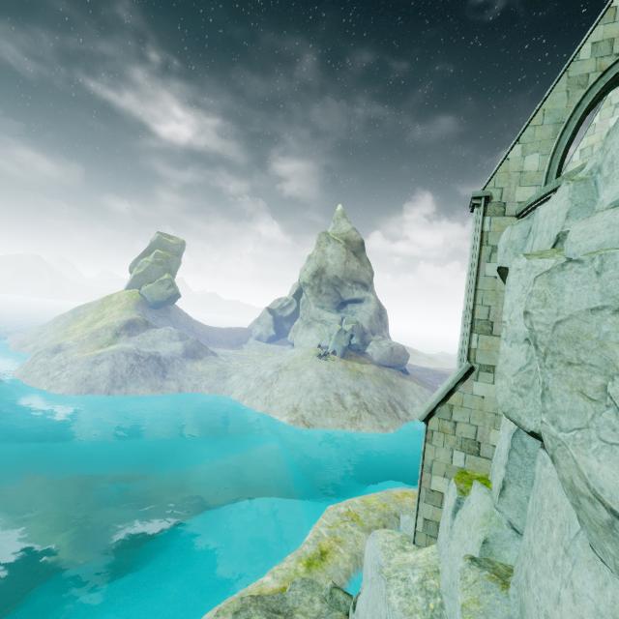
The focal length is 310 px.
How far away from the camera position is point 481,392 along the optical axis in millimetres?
8445

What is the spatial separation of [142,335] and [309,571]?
135 ft

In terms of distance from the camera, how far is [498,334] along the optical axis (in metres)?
8.38

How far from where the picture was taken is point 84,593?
14805 millimetres

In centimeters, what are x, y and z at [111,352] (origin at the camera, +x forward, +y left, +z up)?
(3825, 2444, -532)

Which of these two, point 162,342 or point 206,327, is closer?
point 162,342

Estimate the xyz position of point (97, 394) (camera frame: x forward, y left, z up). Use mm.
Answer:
(34500, 23665, -9434)

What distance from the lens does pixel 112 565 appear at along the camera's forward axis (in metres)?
18.0

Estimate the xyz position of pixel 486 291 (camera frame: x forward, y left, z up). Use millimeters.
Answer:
(8547, -4874, 494)

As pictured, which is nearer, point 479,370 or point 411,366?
point 479,370

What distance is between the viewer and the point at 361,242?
56.9 m

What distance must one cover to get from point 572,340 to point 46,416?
4102 cm

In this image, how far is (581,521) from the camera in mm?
2797

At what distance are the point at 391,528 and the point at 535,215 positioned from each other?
18.6 m

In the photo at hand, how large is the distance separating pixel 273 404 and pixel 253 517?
17138 millimetres

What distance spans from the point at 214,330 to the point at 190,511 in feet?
160

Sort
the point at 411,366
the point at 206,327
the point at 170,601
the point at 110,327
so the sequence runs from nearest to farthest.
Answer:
the point at 170,601 → the point at 110,327 → the point at 411,366 → the point at 206,327

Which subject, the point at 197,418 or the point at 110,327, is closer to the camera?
the point at 197,418

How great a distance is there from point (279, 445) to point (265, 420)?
435 centimetres

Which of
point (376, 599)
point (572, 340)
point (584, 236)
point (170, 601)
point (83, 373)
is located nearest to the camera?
point (572, 340)

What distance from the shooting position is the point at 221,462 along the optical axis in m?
28.2

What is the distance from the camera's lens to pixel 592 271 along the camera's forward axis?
2461 millimetres

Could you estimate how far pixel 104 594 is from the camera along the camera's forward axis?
14.0 meters
